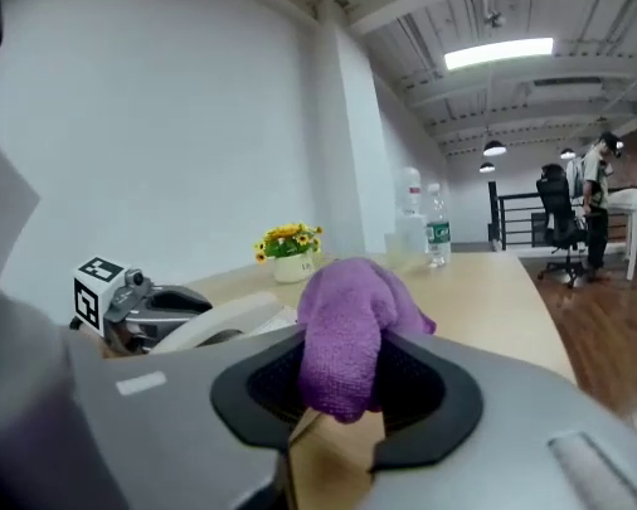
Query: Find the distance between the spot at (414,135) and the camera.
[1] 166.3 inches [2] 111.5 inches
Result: [2] 111.5 inches
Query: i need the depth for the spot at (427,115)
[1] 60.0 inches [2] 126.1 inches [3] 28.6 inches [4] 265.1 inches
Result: [2] 126.1 inches
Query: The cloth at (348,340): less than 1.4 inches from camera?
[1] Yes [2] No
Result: [2] No
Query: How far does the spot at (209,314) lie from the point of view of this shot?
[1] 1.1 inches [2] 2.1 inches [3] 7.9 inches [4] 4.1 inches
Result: [3] 7.9 inches
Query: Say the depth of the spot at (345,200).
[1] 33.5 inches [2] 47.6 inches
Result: [2] 47.6 inches
